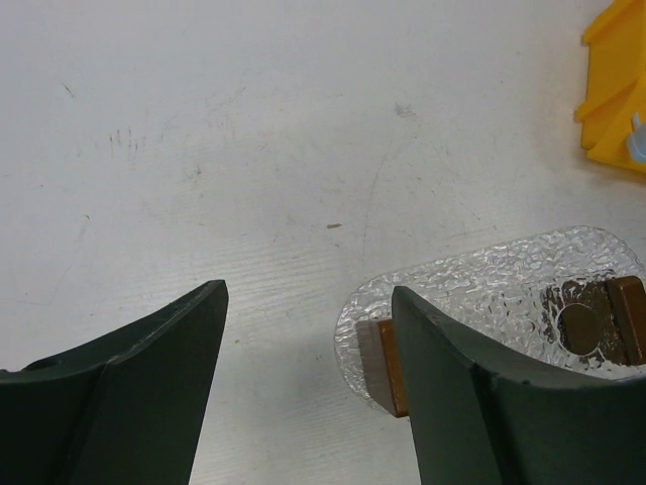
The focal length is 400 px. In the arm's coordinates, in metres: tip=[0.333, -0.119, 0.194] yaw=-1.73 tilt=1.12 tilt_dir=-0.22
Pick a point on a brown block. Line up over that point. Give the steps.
Brown block: pixel (378, 346)
Where the gripper would land: (291, 317)
Error right in the image ≈ 0.054 m
Error up in the image ≈ -0.021 m
Image right, in the arm's axes = (cos(yaw), sin(yaw)) = (cos(-1.73), sin(-1.73)) = (-0.159, -0.987)
Image up, in the arm's axes = (-sin(yaw), cos(yaw)) = (0.987, -0.159)
Move = error right · image right + error up · image up = 0.054 · (-0.159, -0.987) + (-0.021) · (0.987, -0.159) = (-0.029, -0.050) m
Target = tip + move = (0.333, -0.119) + (-0.029, -0.050) = (0.304, -0.169) m
Distance to move = √((-0.029)² + (-0.050)²) = 0.058 m
Lined up before the move (within 0.02 m)? 0.058 ≥ 0.02, so no
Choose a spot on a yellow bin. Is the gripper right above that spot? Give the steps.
Yellow bin: pixel (611, 113)
Where the gripper would land: (291, 317)
Error right in the image ≈ 0.265 m
Error up in the image ≈ 0.173 m
Image right, in the arm's axes = (cos(yaw), sin(yaw)) = (cos(-1.73), sin(-1.73)) = (-0.159, -0.987)
Image up, in the arm's axes = (-sin(yaw), cos(yaw)) = (0.987, -0.159)
Move = error right · image right + error up · image up = 0.265 · (-0.159, -0.987) + 0.173 · (0.987, -0.159) = (0.129, -0.289) m
Target = tip + move = (0.333, -0.119) + (0.129, -0.289) = (0.462, -0.408) m
Distance to move = √(0.129² + (-0.289)²) = 0.316 m
Lined up (within 0.02 m)? 0.316 ≥ 0.02, so no
